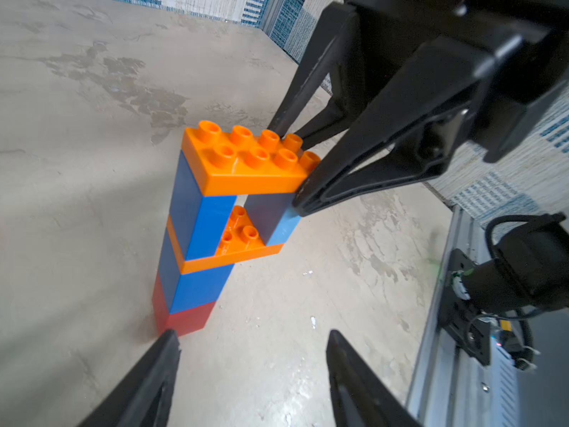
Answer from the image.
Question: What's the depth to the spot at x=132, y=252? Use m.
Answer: 0.187

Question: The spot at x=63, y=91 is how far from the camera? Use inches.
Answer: 9.2

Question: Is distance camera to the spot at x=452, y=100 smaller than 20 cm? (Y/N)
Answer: Y

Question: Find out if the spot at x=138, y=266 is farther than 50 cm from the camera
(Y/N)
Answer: N

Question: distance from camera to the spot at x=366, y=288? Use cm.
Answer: 31.6

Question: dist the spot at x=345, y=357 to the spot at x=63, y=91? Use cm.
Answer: 35.2

